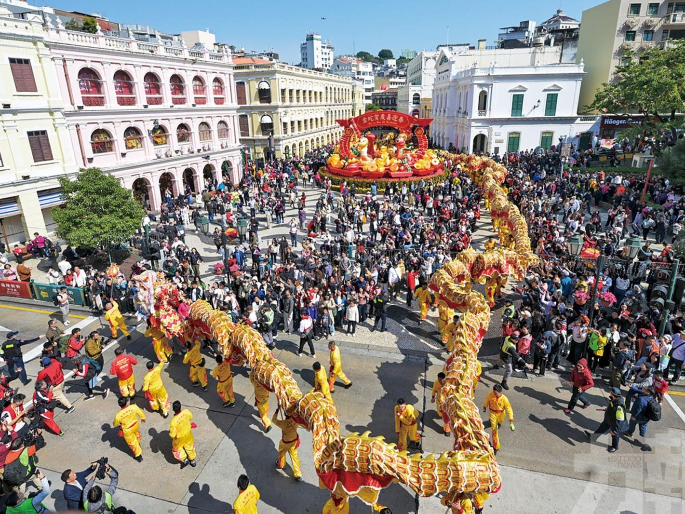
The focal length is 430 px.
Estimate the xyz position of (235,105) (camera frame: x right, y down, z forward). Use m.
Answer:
(-9.80, -13.94, 39.01)

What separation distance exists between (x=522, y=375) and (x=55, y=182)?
1030 inches

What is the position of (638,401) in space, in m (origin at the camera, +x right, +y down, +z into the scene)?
(6.20, 3.02, 8.96)

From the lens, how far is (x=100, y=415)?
1039cm

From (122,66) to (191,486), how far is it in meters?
28.3

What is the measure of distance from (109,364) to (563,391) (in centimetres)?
1271

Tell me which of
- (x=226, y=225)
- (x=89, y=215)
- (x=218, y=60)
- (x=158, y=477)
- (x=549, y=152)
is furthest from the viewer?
(x=549, y=152)

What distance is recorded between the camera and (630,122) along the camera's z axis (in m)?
41.7

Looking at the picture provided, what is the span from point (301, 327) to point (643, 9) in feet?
167

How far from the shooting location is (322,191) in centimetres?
3461

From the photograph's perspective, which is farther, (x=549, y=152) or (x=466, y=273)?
(x=549, y=152)

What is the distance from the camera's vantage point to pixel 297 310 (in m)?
13.7

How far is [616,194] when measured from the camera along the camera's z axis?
2594 centimetres

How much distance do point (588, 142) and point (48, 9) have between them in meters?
49.0

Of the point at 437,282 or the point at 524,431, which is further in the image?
the point at 437,282

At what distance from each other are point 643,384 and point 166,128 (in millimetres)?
32501

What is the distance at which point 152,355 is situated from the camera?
13176 millimetres

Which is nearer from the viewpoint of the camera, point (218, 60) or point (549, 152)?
point (218, 60)

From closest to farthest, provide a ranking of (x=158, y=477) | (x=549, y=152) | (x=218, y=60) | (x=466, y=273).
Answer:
(x=158, y=477)
(x=466, y=273)
(x=218, y=60)
(x=549, y=152)

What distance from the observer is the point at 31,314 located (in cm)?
1564

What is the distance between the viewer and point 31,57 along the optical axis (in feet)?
74.2

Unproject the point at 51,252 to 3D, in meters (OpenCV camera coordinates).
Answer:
(-14.57, -0.23, 21.14)

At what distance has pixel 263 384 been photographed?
9095mm
